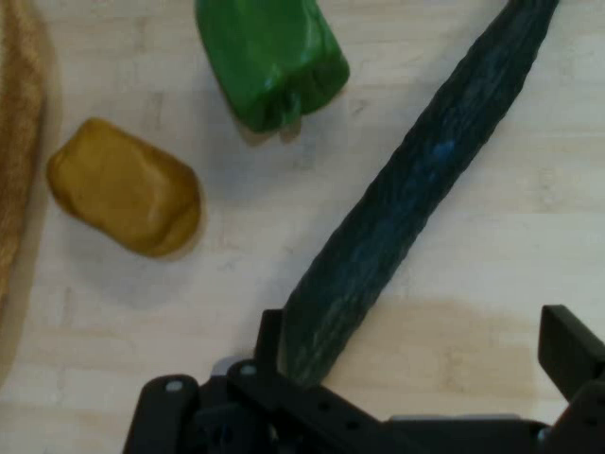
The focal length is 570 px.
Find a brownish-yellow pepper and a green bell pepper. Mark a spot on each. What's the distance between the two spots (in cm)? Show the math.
Brownish-yellow pepper: at (127, 186), depth ≈ 30.7 cm
Green bell pepper: at (268, 56), depth ≈ 28.1 cm
Offset in the image plane ≈ 9.9 cm
Depth offset = 30.7 - 28.1 = 2.6 cm
Total distance = sqrt(offset in the image plane^2 + depth offset^2) = sqrt(9.9^2 + 2.6^2) = 10.2 cm
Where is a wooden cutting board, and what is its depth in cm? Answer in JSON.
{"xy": [528, 245], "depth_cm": 31.4}
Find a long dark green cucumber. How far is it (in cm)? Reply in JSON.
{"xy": [426, 180], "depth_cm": 28.8}
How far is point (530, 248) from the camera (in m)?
0.314
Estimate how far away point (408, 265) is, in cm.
32.6
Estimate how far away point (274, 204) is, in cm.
34.2
